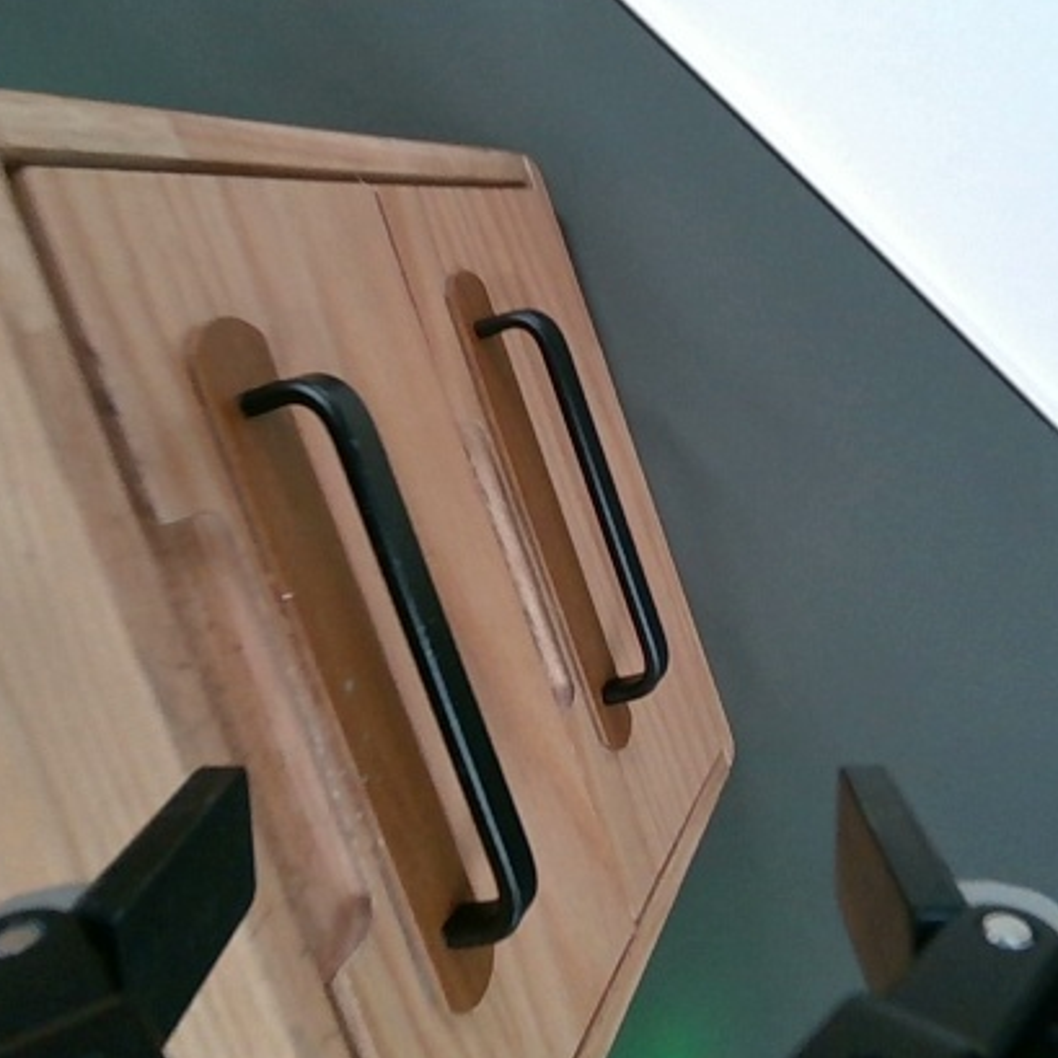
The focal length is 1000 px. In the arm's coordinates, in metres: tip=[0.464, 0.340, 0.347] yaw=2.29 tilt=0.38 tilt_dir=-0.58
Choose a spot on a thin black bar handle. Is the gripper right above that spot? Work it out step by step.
Thin black bar handle: pixel (477, 922)
Going straight down, the gripper lands at: (848, 391)
Offset right in the image ≈ -0.061 m
Offset up in the image ≈ -0.108 m
Image right, in the arm's axes = (cos(yaw), sin(yaw)) = (cos(2.29), sin(2.29)) = (-0.659, 0.752)
Image up, in the arm's axes = (-sin(yaw), cos(yaw)) = (-0.752, -0.659)
Move = offset right · image right + offset up · image up = -0.061 · (-0.659, 0.752) + (-0.108) · (-0.752, -0.659) = (0.121, 0.025) m
Target = tip + move = (0.464, 0.340) + (0.121, 0.025) = (0.585, 0.365) m
Length of the move = √(0.121² + 0.025²) = 0.124 m
Lined up (within 0.02 m)? 0.124 ≥ 0.02, so no
